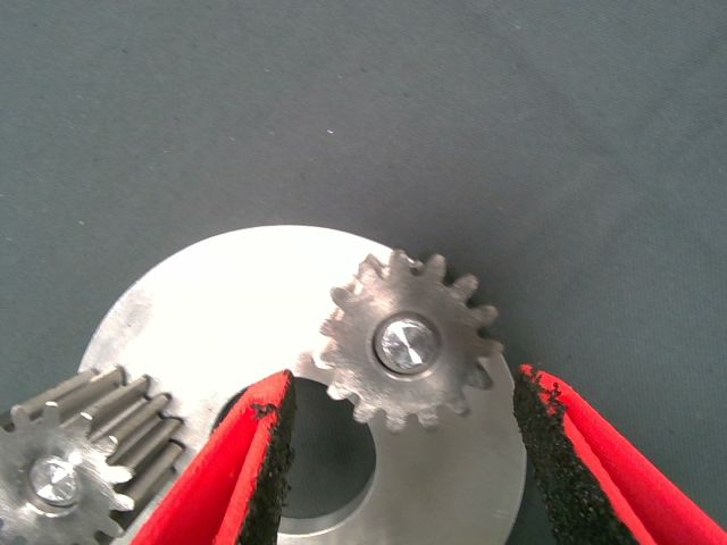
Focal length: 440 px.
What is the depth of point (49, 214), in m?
0.132
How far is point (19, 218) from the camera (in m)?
0.133
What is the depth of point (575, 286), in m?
0.128
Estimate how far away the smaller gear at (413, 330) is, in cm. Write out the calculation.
Actual size ≈ 3.8 cm
Edge pixels: (388, 425), (434, 256)
Size in the image = √((434 − 388)² + (425 − 256)²) = 175 px
Depth = focal length × actual size / size in the image = 440 × 3.8 / 175 = 9.6 cm
